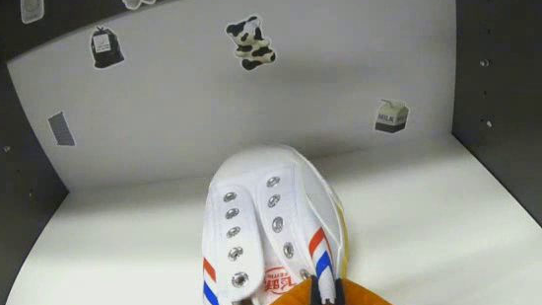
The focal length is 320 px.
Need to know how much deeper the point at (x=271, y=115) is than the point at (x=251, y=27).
2.2 in
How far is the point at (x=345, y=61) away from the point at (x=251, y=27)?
3.9 in
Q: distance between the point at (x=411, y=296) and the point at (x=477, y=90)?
8.9 in
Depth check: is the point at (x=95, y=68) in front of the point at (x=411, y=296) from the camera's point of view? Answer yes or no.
no
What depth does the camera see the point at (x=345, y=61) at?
11.3 in
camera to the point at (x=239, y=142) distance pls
13.5 in
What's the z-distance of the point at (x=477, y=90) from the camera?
10.0 in
